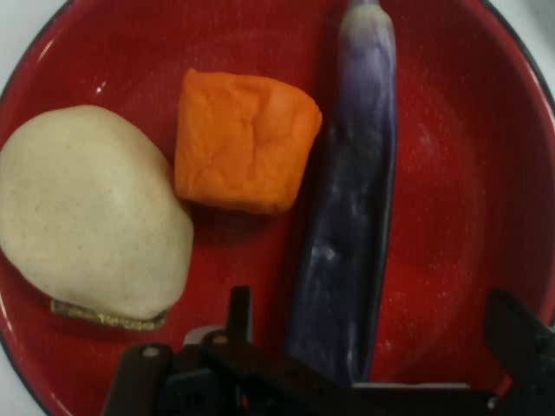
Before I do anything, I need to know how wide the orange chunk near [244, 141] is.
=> 5 cm
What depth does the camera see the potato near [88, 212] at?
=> 20 cm
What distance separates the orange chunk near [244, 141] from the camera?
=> 20 cm
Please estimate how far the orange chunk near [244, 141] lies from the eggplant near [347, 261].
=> 6 cm
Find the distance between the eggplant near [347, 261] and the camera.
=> 21 cm
